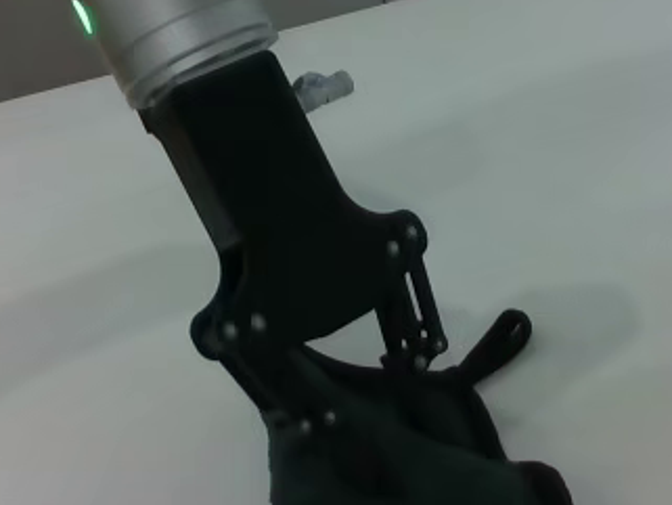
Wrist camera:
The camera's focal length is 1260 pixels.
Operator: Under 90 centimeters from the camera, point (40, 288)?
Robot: yes
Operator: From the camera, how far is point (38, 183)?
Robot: 66.8 centimeters
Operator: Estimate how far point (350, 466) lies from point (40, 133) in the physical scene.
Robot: 37.3 centimeters
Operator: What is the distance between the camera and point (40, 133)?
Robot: 71.5 centimeters
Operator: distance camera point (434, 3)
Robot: 79.1 centimeters
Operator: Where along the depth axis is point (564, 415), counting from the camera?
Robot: 47.0 centimeters
